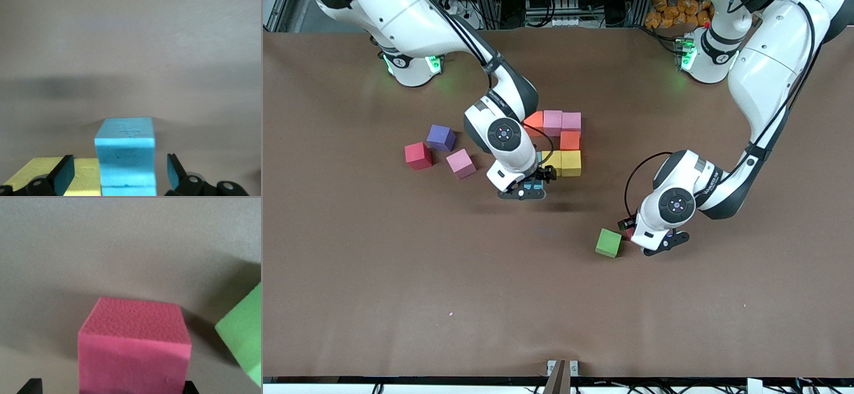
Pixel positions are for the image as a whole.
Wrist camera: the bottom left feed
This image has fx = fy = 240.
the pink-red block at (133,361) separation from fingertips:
5.2 cm
